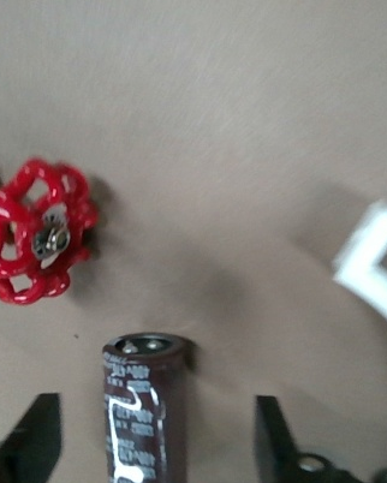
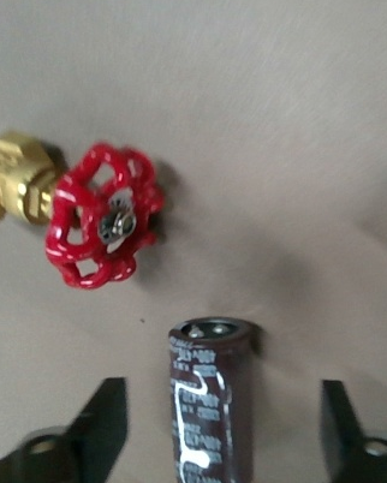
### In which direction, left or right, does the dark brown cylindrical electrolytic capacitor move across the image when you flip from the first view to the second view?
right

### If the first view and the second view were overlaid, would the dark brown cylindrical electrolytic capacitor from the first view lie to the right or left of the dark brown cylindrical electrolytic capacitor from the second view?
left

